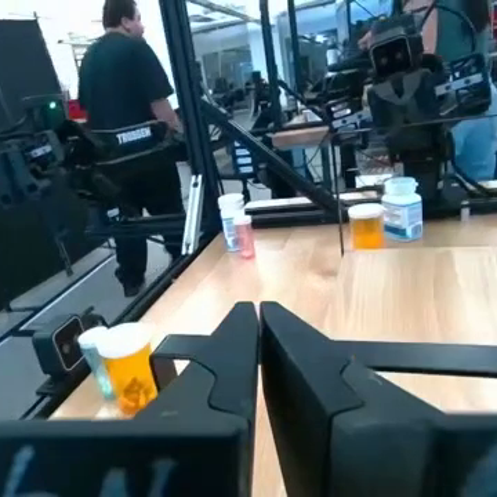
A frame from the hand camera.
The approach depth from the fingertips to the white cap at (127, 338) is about 9.2 in.
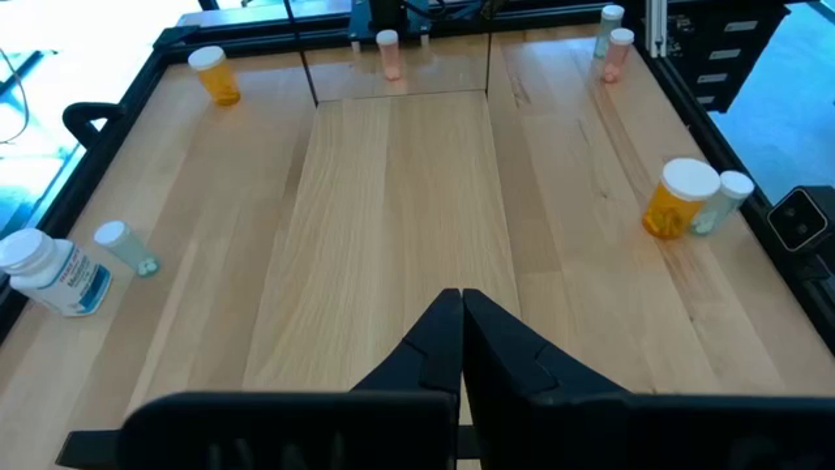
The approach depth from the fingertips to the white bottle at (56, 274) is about 9.1 in.
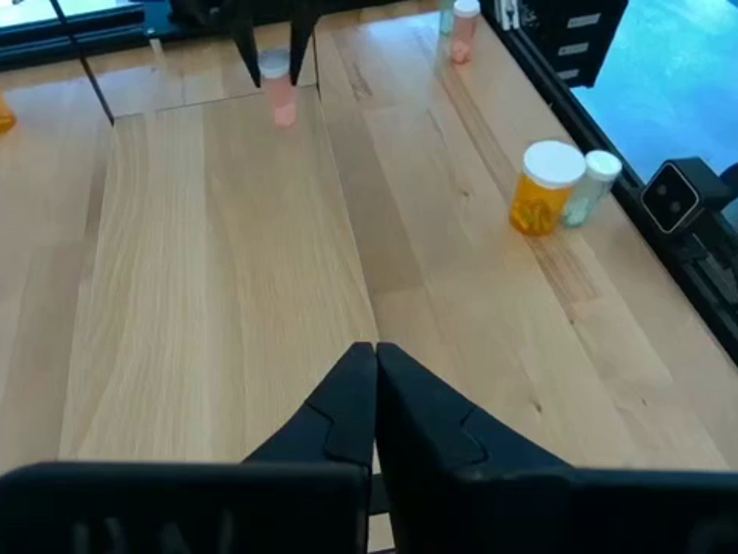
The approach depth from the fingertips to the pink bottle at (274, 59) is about 12.5 in.
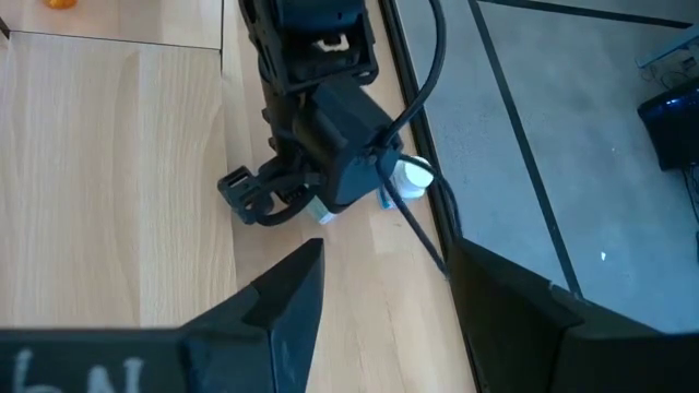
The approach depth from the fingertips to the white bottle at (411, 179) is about 12.0 in.
